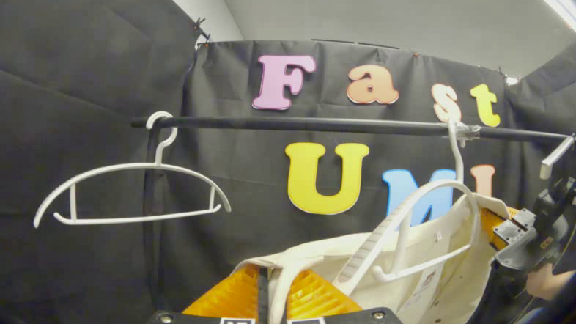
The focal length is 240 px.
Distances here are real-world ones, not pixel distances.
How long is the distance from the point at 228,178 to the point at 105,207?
0.495 metres

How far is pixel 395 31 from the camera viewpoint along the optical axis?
2.102m

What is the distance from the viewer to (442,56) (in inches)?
89.12

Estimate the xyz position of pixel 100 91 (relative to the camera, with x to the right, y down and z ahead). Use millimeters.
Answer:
(-633, -258, 573)

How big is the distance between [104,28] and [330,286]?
1.011 metres

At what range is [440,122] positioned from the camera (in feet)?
3.093

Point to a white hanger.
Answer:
(423,227)

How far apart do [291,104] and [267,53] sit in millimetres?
387

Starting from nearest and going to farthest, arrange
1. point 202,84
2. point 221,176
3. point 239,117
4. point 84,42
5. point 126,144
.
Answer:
1. point 239,117
2. point 84,42
3. point 126,144
4. point 221,176
5. point 202,84

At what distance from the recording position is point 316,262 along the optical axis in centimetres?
14.9

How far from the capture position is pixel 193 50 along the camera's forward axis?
1133mm

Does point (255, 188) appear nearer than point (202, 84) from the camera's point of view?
Yes

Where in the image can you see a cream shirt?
[431,286]

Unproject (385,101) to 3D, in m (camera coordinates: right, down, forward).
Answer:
(0.463, -0.310, 0.995)

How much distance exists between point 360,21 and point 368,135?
2.069m

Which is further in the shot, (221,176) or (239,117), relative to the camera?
(221,176)

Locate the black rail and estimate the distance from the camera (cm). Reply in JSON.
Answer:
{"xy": [314, 125], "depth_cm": 28.4}

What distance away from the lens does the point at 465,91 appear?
0.959 metres

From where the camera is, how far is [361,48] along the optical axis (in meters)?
1.084

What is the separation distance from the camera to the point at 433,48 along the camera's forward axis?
217.3 cm
